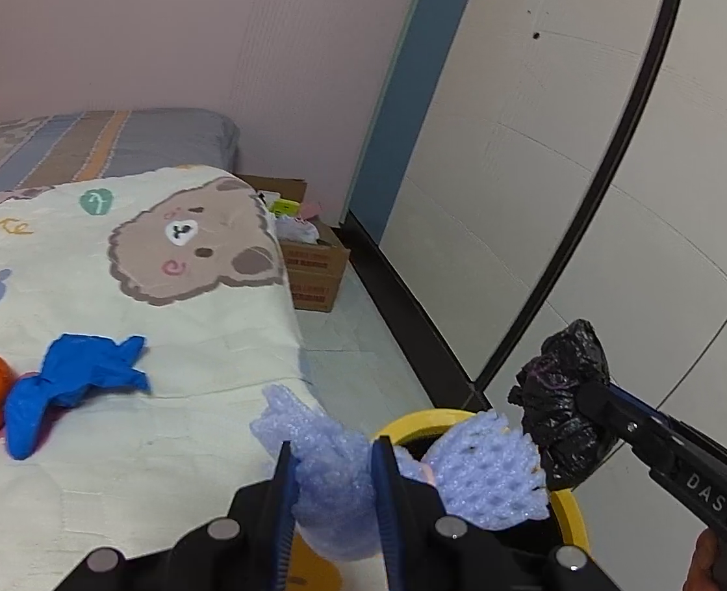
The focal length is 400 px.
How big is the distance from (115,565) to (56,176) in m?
0.91

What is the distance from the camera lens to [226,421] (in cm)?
26.1

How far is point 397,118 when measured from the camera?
1.48 m

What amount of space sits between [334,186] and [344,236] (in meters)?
0.25

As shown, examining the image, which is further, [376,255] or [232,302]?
[376,255]

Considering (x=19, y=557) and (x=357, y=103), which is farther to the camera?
(x=357, y=103)

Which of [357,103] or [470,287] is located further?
[357,103]

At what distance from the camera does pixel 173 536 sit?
0.18 meters

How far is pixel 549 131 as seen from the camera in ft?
2.78

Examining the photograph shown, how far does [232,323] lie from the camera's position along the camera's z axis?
1.079 feet

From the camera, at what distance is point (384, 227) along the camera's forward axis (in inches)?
61.59

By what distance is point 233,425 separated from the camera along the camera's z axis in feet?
0.86

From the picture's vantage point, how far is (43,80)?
3.299ft

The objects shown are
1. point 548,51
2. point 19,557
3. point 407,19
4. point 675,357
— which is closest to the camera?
point 19,557

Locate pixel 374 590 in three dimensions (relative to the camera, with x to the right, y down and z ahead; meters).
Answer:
(0.010, 0.175, 0.192)

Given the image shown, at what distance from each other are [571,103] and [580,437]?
88.6cm

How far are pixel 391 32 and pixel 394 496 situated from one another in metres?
1.79

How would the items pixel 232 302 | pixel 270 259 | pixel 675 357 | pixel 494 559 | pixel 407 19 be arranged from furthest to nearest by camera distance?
pixel 407 19 → pixel 675 357 → pixel 270 259 → pixel 232 302 → pixel 494 559

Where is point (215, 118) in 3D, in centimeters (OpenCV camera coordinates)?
(-50.0, -63.9, 124.1)

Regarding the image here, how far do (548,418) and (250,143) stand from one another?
163.0 cm

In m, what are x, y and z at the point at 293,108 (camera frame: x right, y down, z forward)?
(-0.271, -0.786, 1.520)

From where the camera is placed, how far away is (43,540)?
0.456 feet

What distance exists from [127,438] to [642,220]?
86.6 centimetres
